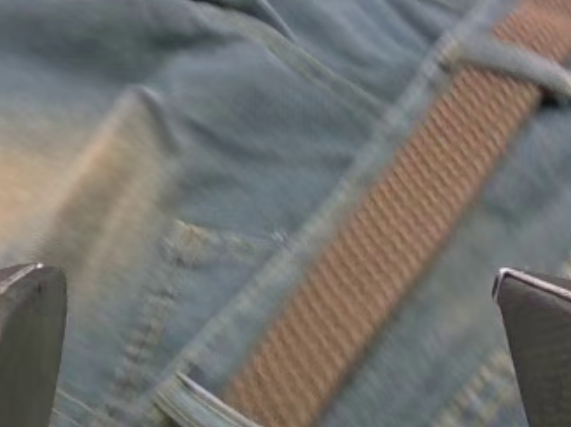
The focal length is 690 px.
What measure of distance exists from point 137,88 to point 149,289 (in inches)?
3.92

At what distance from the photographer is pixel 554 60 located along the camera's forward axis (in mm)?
288

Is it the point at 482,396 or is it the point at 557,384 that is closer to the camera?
the point at 557,384

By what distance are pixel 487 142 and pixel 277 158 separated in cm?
7.8

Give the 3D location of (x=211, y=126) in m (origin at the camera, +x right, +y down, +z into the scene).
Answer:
(-0.031, -0.035, 0.286)

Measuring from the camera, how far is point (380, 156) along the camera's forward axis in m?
0.264

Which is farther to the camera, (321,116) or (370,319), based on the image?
(321,116)

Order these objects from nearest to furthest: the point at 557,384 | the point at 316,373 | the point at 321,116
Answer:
the point at 557,384 < the point at 316,373 < the point at 321,116

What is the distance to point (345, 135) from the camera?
0.279 metres

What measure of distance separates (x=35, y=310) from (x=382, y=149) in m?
0.201

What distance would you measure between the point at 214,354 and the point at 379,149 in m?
0.102

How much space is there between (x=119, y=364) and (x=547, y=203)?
6.30 inches

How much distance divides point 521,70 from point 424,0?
0.061 metres

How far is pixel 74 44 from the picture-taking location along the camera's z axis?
0.304 m

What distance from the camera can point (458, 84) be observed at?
285 mm

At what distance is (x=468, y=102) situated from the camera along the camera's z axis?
0.279m

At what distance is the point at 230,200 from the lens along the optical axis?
0.862ft

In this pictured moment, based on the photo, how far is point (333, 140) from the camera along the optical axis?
0.278 meters

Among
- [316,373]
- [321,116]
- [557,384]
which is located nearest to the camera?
[557,384]

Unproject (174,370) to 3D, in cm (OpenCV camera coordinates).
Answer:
(-3.6, 4.9, 21.3)

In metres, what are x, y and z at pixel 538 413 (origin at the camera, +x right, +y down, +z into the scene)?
(0.033, 0.026, 0.092)

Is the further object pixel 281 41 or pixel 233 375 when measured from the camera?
pixel 281 41

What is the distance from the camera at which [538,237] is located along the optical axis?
0.813ft
